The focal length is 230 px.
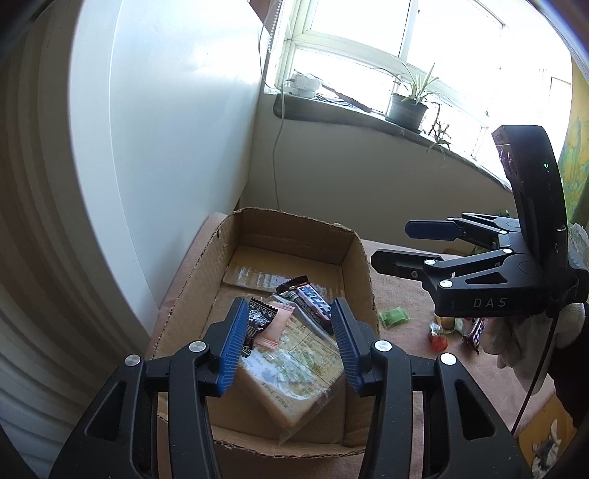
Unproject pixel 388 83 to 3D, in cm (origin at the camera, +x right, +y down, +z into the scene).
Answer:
(63.3, -103.5, 108.2)

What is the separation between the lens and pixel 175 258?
26.6cm

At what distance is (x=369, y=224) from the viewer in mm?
842

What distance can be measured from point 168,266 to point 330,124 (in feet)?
2.056

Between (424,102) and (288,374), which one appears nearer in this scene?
(288,374)

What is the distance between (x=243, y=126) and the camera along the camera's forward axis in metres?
0.505

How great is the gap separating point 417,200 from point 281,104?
0.606 m

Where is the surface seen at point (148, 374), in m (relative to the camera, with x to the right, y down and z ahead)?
(-0.051, 0.047, 0.060)

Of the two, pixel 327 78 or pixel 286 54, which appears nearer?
pixel 286 54

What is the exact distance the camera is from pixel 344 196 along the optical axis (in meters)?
0.777

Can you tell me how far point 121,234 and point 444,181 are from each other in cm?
96.7

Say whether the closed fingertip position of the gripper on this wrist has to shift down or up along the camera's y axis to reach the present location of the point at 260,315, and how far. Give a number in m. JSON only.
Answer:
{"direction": "down", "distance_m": 0.028}

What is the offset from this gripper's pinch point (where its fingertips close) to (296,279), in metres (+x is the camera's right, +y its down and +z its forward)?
(0.008, 0.007, 0.140)

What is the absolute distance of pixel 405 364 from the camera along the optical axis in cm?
6.5

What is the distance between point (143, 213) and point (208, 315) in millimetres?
125

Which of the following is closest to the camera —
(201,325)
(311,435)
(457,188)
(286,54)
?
(311,435)

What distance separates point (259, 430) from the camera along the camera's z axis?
0.143 meters

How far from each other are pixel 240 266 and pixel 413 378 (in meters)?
0.252

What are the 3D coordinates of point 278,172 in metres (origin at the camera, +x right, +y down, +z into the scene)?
(-0.038, -0.241, 0.736)

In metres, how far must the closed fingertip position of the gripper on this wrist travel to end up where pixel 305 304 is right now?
0.111

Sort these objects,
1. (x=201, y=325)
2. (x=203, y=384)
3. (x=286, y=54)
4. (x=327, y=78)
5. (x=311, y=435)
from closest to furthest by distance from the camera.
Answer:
(x=203, y=384) < (x=311, y=435) < (x=201, y=325) < (x=286, y=54) < (x=327, y=78)

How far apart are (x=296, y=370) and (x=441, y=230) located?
0.593 feet

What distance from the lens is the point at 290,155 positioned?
0.699m

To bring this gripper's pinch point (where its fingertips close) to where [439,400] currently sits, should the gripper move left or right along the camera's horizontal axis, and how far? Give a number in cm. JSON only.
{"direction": "right", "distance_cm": 4.8}

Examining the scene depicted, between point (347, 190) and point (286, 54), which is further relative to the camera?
point (286, 54)

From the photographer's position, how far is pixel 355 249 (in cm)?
28.5

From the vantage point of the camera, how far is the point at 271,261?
0.308m
